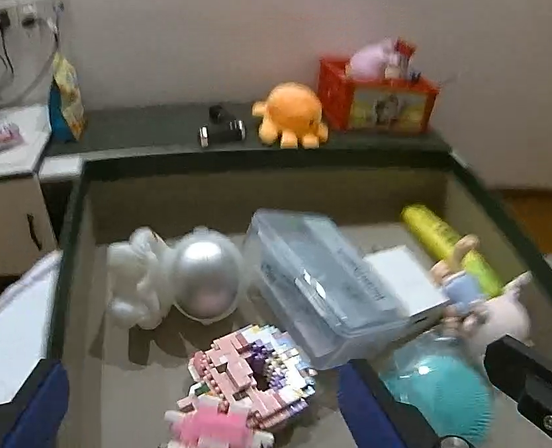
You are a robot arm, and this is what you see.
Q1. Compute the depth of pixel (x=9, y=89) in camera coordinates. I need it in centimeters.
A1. 96.9 cm.

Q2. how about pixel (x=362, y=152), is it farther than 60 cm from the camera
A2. No

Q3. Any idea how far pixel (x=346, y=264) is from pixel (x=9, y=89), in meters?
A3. 1.184 m

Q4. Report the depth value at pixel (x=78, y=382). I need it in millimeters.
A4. Looks like 160 mm.

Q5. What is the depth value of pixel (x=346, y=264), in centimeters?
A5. About 21.5 cm.

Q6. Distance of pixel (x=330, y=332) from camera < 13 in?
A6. Yes

